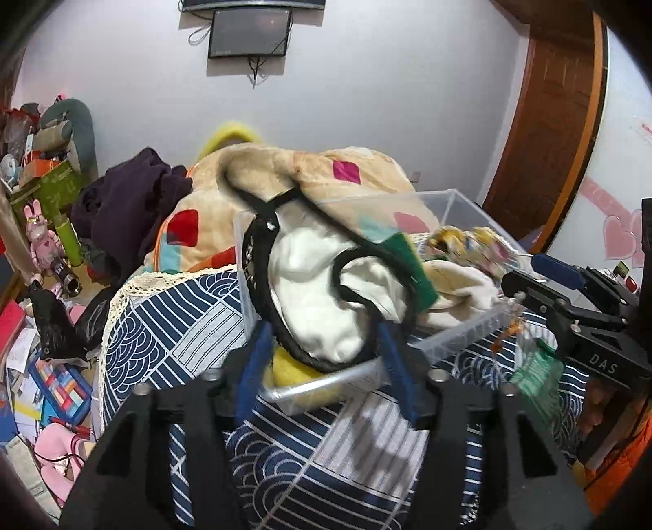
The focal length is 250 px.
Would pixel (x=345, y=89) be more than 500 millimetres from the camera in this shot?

yes

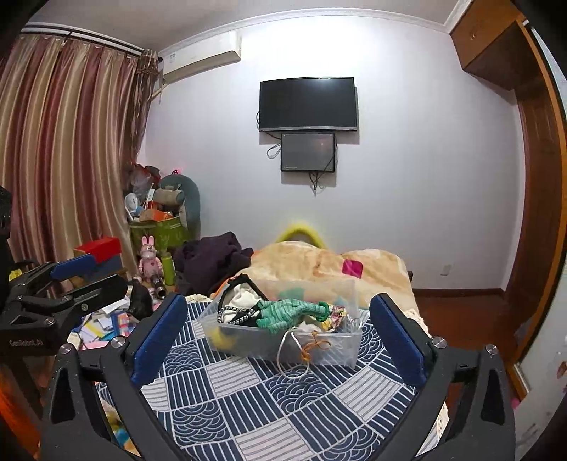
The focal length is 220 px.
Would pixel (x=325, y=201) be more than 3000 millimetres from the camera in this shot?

no

